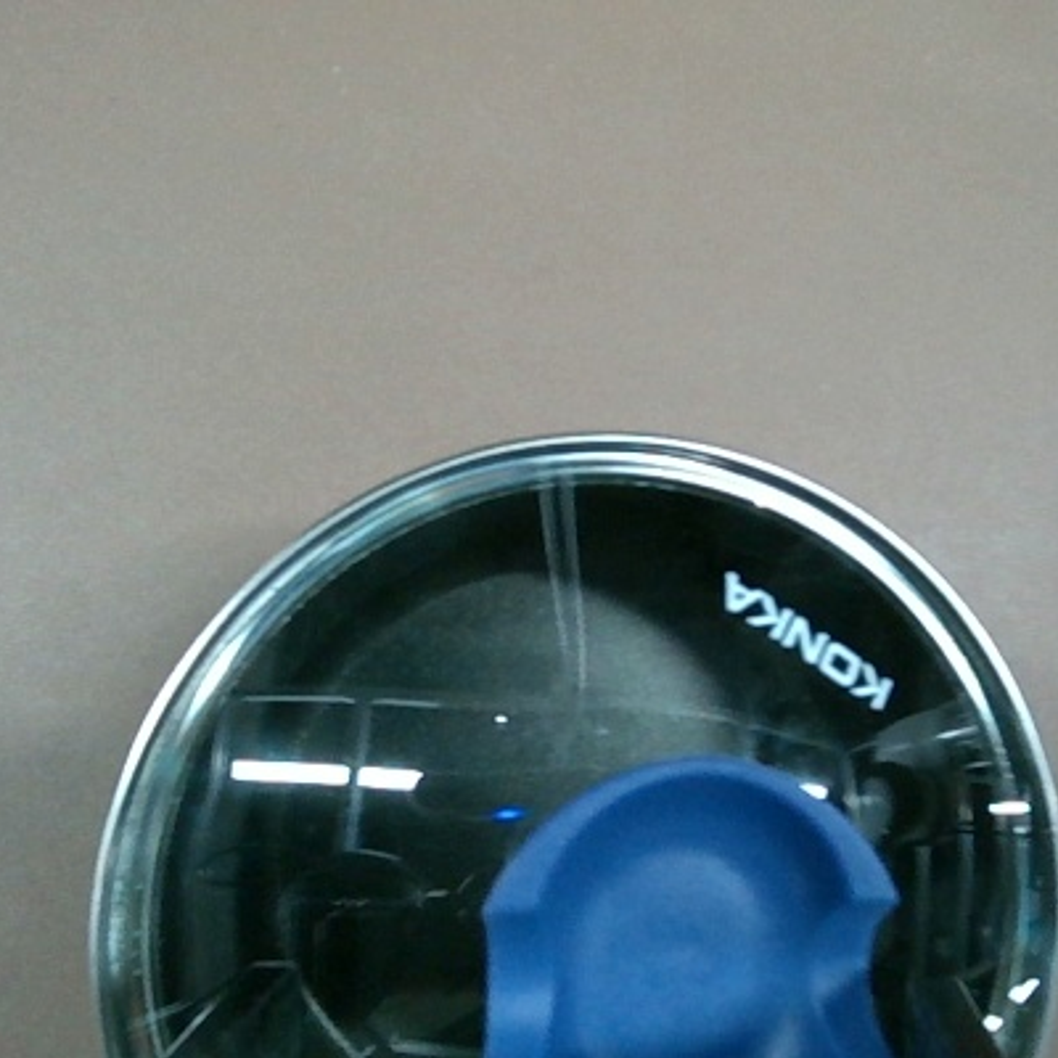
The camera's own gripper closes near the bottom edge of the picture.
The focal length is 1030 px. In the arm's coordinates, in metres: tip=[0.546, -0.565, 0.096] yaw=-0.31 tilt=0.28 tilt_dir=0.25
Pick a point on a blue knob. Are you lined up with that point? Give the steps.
Blue knob: pixel (689, 1051)
Spot straight below the gripper: (605, 1033)
Offset right in the picture ≈ 0.006 m
Offset up in the picture ≈ 0.007 m
Picture right, in the arm's axes = (cos(yaw), sin(yaw)) = (cos(-0.31), sin(-0.31)) = (0.952, -0.305)
Picture up, in the arm's axes = (-sin(yaw), cos(yaw)) = (0.305, 0.952)
Move = offset right * picture right + offset up * picture up = 0.006 * (0.952, -0.305) + 0.007 * (0.305, 0.952) = (0.008, 0.005) m
New position = tip + move = (0.546, -0.565) + (0.008, 0.005) = (0.554, -0.560) m
Distance to move = sqrt(0.008^2 + 0.005^2) = 0.009 m
Lined up (within 0.02 m)? 0.009 < 0.02, so yes
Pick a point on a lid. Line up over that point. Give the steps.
Lid: pixel (535, 620)
Spot straight below the gripper: (605, 1033)
Offset right in the picture ≈ -0.007 m
Offset up in the picture ≈ 0.070 m
Picture right, in the arm's axes = (cos(yaw), sin(yaw)) = (cos(-0.31), sin(-0.31)) = (0.952, -0.305)
Picture up, in the arm's axes = (-sin(yaw), cos(yaw)) = (0.305, 0.952)
Move = offset right * picture right + offset up * picture up = -0.007 * (0.952, -0.305) + 0.070 * (0.305, 0.952) = (0.015, 0.069) m
New position = tip + move = (0.546, -0.565) + (0.015, 0.069) = (0.561, -0.496) m
Distance to move = sqrt(0.015^2 + 0.069^2) = 0.071 m
Lined up already (within 0.02 m)? 0.071 >= 0.02, so no
